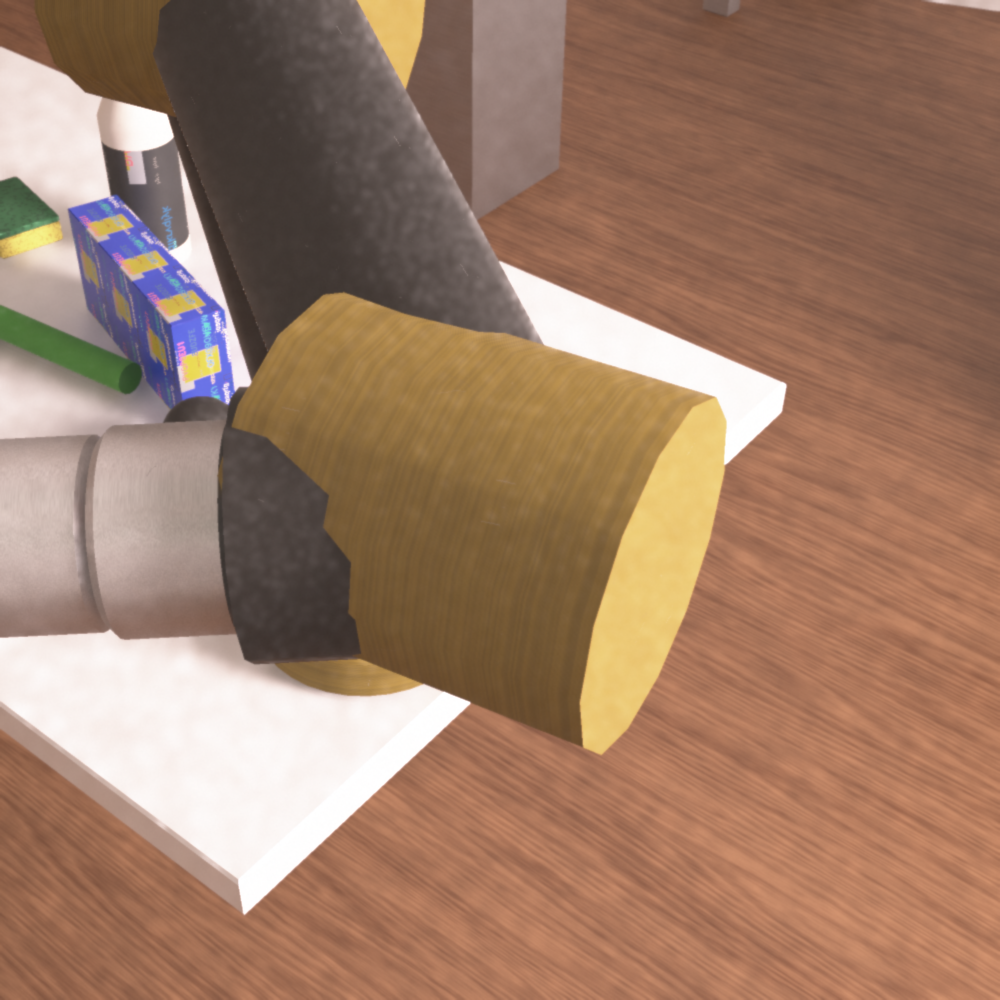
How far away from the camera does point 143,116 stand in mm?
1156

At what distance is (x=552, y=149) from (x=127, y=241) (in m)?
1.903

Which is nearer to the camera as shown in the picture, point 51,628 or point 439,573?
point 439,573

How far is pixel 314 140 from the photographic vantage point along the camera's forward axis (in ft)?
1.613

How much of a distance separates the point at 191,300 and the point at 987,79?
2718mm

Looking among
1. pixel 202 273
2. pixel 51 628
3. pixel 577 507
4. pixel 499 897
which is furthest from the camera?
pixel 499 897

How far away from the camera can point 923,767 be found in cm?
181.7

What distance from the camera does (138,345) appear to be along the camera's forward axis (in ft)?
3.617

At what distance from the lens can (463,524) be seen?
39.4 cm

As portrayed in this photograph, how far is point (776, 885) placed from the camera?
1.685 metres

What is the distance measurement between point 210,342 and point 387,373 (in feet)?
2.146

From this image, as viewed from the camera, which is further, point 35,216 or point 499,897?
point 499,897

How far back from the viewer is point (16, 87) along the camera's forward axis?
4.900 feet

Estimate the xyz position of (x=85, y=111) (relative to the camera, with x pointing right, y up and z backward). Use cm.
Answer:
(-40.6, 38.1, -145.6)

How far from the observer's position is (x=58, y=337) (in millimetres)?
1119

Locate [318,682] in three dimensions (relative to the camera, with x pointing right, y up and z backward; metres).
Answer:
(-0.107, -0.108, -0.879)

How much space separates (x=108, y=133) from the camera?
116.4 cm

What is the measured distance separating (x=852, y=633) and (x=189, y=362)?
1204mm

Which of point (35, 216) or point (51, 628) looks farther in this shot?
point (35, 216)

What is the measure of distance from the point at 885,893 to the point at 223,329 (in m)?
1.059

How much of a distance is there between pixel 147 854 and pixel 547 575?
4.708 feet

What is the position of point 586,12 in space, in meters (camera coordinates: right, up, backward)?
(0.206, 1.162, -3.538)

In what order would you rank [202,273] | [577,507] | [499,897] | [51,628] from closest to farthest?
1. [577,507]
2. [51,628]
3. [202,273]
4. [499,897]
